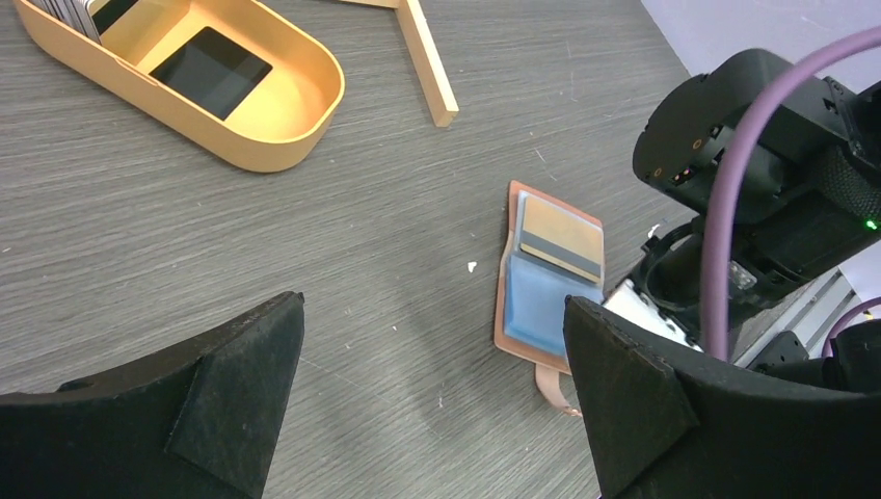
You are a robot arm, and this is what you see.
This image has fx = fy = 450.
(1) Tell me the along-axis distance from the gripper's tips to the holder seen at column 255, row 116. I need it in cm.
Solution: 19.1cm
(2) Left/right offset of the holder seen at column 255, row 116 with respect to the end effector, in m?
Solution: 0.127m left
